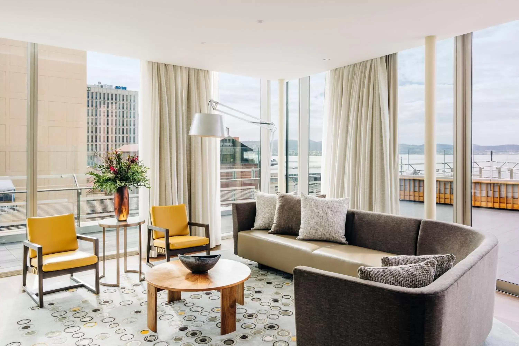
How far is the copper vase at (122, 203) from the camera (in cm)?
394.7
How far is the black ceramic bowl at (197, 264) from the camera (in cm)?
288.3
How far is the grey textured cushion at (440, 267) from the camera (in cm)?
195.2
